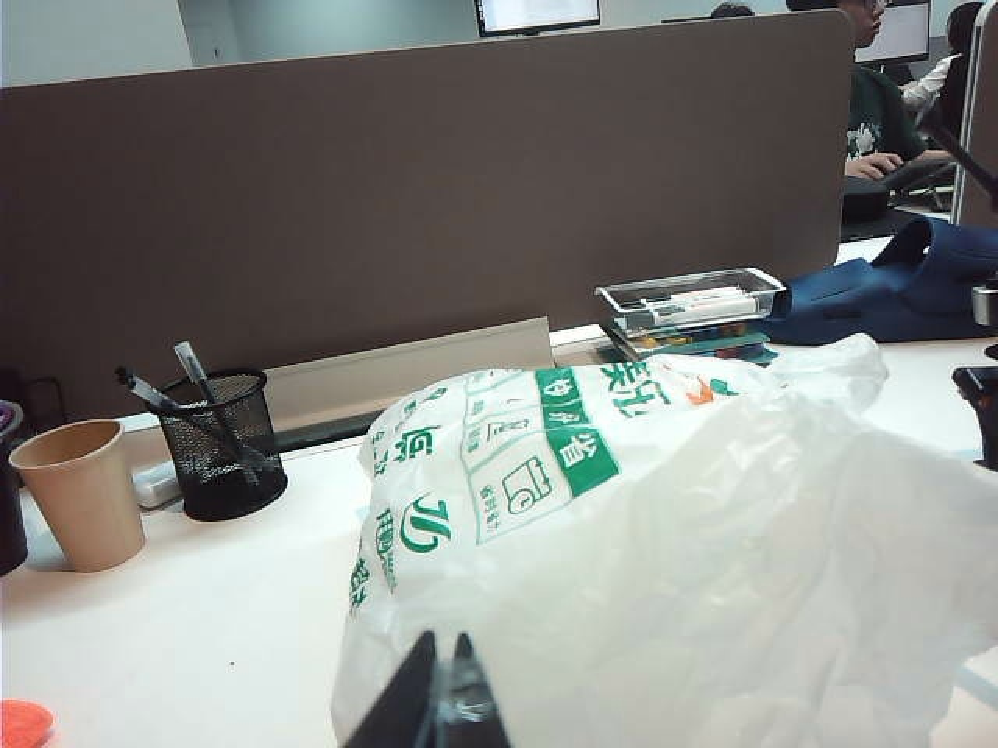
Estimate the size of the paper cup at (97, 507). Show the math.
Real size ≈ 11.0 cm
Edges: (58, 429), (123, 560)
Apparent size = √((123 - 58)² + (560 - 429)²) = 146 px
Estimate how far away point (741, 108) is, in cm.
81.6
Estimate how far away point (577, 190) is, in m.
0.794
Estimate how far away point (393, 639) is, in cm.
27.2
